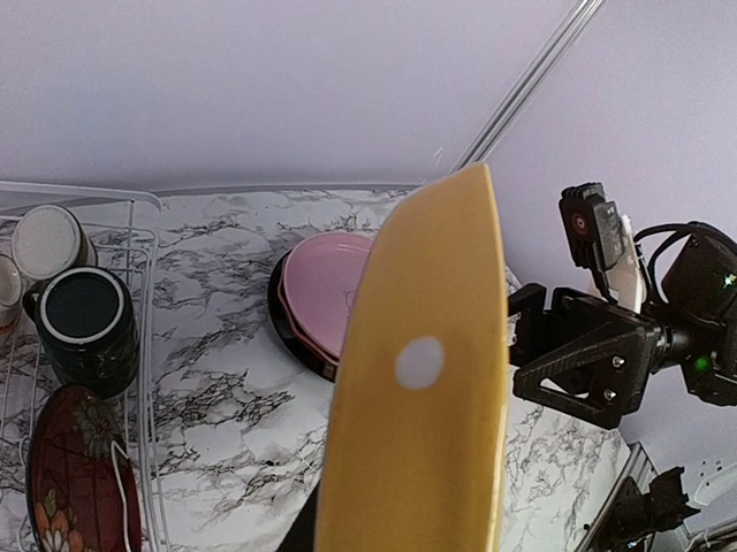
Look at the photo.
Question: distance from camera to the spot at pixel <685, 294> in millimeters? Use a full sentence.
Answer: The spot at pixel <685, 294> has a depth from the camera of 220 millimetres.

Question: distance from camera to the spot at pixel <641, 355> in millimeters? Use a full sentence.
Answer: The spot at pixel <641, 355> has a depth from the camera of 183 millimetres.

Question: distance from camera to the spot at pixel <598, 119> in millimeters? Use a full sentence.
Answer: The spot at pixel <598, 119> has a depth from the camera of 627 millimetres.

Question: distance from camera to the spot at pixel <141, 48> in millimeters? Use a full sentence.
Answer: The spot at pixel <141, 48> has a depth from the camera of 321 millimetres.

Question: distance from camera to the spot at pixel <320, 197> in millimeters? Use a full sentence.
Answer: The spot at pixel <320, 197> has a depth from the camera of 639 millimetres.

Question: distance from camera to the spot at pixel <67, 326> in millimeters? Use a full sentence.
Answer: The spot at pixel <67, 326> has a depth from the camera of 219 millimetres.

Question: Give me the depth of the spot at pixel <311, 389>. Report lengths in millimeters. Use a full sentence.
Answer: Measured from the camera, the spot at pixel <311, 389> is 415 millimetres away.

